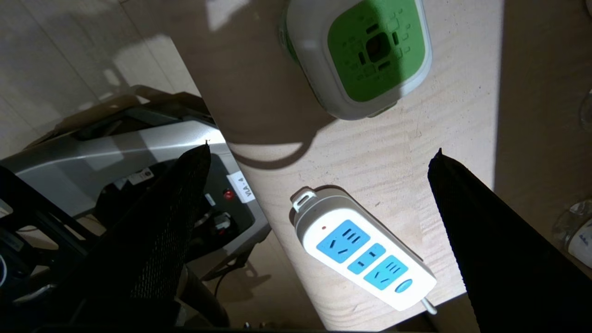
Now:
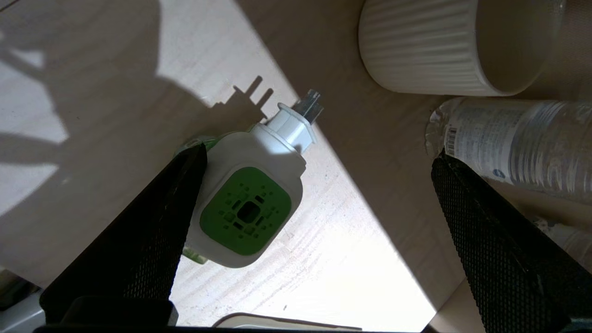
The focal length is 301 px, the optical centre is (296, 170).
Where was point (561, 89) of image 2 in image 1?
out of view
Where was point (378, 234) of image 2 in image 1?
[487, 175]
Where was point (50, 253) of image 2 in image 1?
[228, 42]
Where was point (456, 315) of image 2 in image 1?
hidden
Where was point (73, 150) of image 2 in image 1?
out of view
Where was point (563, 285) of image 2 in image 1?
on the gripper
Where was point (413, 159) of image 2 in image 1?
[562, 113]
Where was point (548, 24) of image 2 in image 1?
out of view
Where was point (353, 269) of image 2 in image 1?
hidden
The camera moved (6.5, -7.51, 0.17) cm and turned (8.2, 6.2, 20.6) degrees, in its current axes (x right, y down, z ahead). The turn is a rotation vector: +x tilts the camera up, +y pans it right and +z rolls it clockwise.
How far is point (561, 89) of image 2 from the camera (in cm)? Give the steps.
In image 1: out of view, so can't triangulate
Depth by eye ≈ 21.5 cm
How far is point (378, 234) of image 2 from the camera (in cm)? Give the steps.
In image 1: (487, 175)
Lens distortion: small
Without the rotation = (487, 175) rotated by (-8.2, -6.2, -20.6) degrees = (442, 158)
Shift in y = 158 − 234 = -76 px
Pixels from centre = 158 − 170 = -12 px
Depth = (focal length × move down − pixels from centre × move ahead) ÷ shift = (301 × (-7.51) − (-12) × 0.17) ÷ (-76) = (-2260.51 − (-2.04)) ÷ (-76) = -2258.47 ÷ (-76) = 29.7 cm
